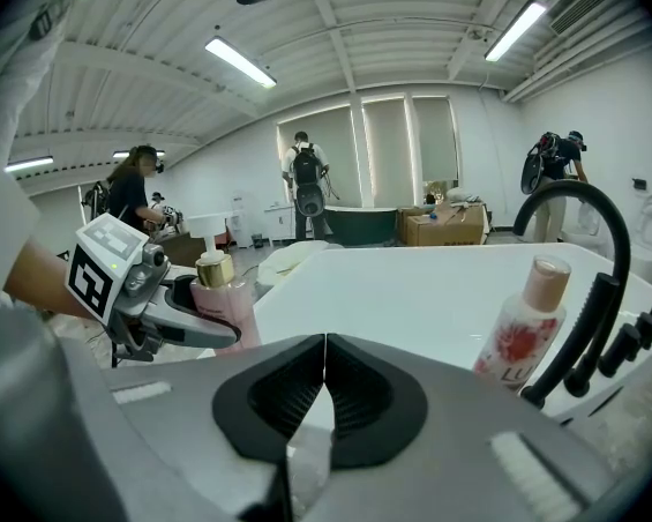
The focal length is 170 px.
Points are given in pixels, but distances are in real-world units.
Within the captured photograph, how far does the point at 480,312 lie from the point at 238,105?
380.4cm

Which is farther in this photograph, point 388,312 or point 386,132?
point 386,132

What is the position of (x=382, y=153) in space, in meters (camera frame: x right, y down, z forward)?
(0.982, -1.857, 2.616)

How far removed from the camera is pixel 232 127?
9.007 feet

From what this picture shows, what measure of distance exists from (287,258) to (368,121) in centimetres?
271.2

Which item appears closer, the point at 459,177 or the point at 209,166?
the point at 459,177

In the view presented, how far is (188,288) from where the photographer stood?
0.173 m

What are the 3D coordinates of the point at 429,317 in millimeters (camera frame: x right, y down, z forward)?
(474, 263, 720)

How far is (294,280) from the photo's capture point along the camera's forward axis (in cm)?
64.0

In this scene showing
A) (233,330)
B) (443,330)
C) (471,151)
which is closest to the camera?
(233,330)

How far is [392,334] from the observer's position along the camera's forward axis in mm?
805

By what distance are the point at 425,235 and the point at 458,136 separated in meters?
2.200

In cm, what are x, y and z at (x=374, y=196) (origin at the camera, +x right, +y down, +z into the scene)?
(87.4, -114.7, 294.7)

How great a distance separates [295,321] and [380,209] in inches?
95.04

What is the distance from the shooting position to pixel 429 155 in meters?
2.409

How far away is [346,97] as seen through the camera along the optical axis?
231.2 centimetres

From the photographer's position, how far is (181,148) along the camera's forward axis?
3.161 metres

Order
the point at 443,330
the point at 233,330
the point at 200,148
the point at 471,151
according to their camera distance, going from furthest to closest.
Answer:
the point at 200,148, the point at 471,151, the point at 443,330, the point at 233,330

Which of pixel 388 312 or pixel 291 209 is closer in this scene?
pixel 388 312

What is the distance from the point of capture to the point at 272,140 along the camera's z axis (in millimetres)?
2881

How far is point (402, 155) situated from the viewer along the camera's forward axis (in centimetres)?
254.6

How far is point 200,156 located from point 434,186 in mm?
5281

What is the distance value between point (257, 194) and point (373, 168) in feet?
7.745
